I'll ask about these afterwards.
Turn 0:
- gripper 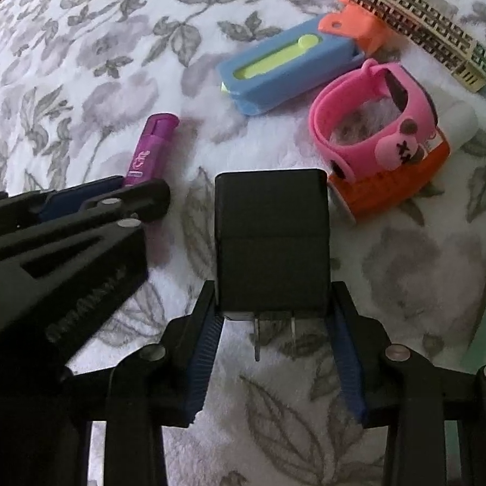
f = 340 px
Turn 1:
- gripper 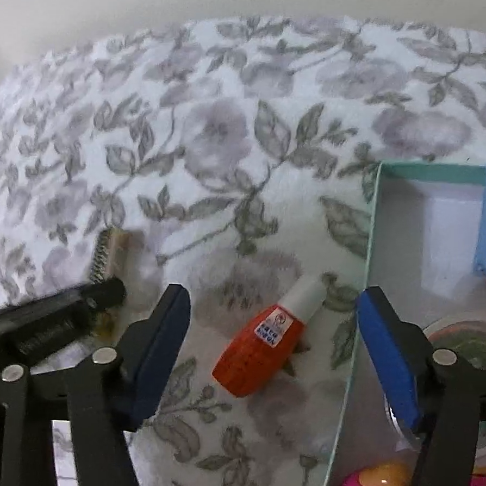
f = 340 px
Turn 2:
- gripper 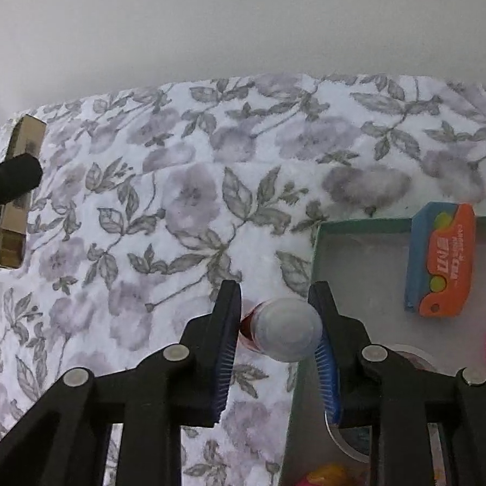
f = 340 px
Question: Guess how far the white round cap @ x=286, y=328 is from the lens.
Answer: Roughly 91 millimeters

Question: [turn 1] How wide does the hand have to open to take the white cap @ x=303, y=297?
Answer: Roughly 18 millimeters

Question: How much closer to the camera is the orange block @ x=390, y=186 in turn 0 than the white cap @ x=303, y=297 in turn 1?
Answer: 50 millimeters

